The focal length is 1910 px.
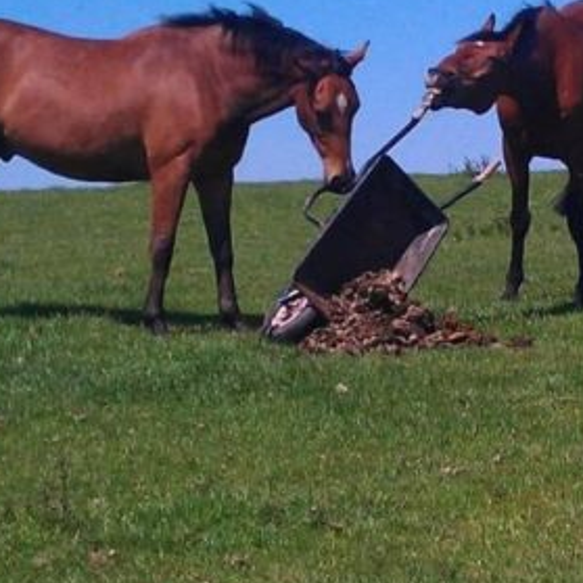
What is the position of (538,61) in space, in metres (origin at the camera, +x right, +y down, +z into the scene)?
(1.98, -1.85, 15.22)

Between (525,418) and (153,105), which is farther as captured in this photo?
(153,105)

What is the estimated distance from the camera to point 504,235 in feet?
80.8

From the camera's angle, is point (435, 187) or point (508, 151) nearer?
point (508, 151)

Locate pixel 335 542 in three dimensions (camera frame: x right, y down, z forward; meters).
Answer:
(0.19, 1.09, 8.34)

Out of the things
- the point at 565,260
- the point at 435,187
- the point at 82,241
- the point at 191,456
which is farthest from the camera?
the point at 435,187

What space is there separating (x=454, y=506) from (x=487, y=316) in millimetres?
6232

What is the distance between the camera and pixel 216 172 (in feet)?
49.5

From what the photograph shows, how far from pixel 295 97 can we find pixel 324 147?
1.49 feet

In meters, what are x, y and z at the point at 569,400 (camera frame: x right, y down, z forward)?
(1.62, 0.64, 11.12)

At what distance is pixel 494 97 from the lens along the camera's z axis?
49.1 ft

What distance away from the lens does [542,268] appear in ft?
67.0

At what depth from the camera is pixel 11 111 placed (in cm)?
1505

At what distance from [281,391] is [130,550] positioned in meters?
3.26

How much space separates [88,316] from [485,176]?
133 inches

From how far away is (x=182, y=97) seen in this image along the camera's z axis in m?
14.6

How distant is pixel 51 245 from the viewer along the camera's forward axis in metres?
25.1

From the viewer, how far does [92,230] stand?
2760 cm

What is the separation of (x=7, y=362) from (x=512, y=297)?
541 centimetres

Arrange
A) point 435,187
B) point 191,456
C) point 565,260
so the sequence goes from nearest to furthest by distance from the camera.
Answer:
point 191,456
point 565,260
point 435,187

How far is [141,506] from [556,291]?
28.8ft

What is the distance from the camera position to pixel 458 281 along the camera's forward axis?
1895 cm

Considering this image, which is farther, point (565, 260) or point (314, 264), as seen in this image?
point (565, 260)
